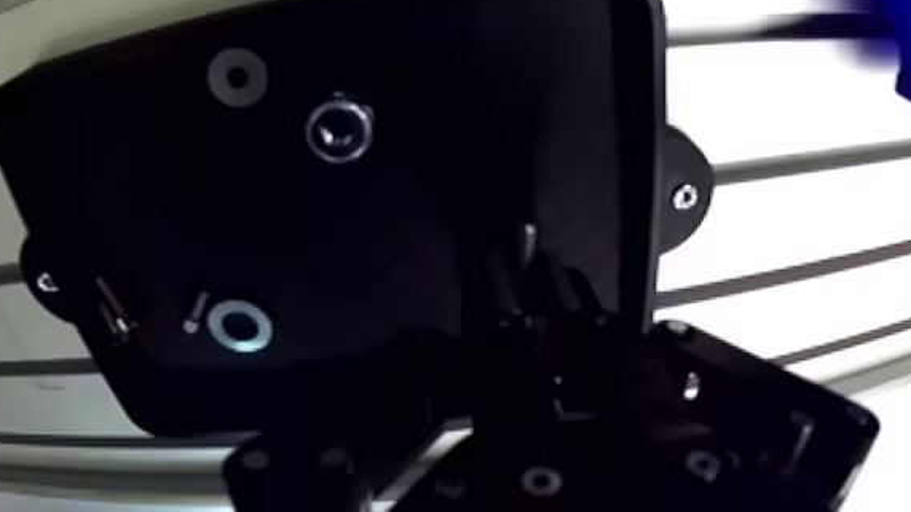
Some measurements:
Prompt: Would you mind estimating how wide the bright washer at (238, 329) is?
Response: 2.4 centimeters.

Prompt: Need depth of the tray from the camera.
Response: 16.8 centimeters.

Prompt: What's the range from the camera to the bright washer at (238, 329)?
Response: 20.7 centimeters.

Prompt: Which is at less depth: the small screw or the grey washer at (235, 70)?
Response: The grey washer.

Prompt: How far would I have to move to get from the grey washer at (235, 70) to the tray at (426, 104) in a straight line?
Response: 5.4 centimeters.

